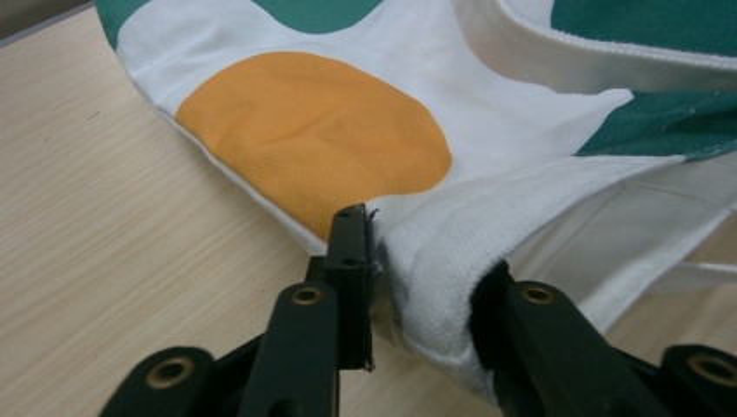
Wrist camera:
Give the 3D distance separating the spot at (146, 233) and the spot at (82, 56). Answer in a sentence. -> The distance separating the spot at (146, 233) and the spot at (82, 56) is roughly 0.222 m.
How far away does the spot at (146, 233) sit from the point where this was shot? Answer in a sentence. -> Seen from the camera, the spot at (146, 233) lies at a depth of 0.201 m.
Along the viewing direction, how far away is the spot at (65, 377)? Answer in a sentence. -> The image puts the spot at (65, 377) at a depth of 0.158 m.
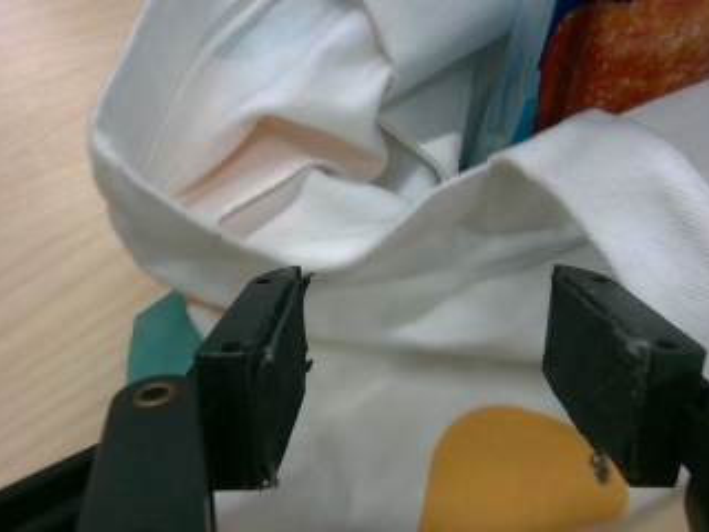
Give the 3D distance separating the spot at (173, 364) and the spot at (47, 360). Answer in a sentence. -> The distance separating the spot at (173, 364) and the spot at (47, 360) is roughly 0.044 m.
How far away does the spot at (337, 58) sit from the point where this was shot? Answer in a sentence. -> Seen from the camera, the spot at (337, 58) lies at a depth of 0.149 m.
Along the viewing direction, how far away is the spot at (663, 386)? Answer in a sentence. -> The image puts the spot at (663, 386) at a depth of 0.065 m.
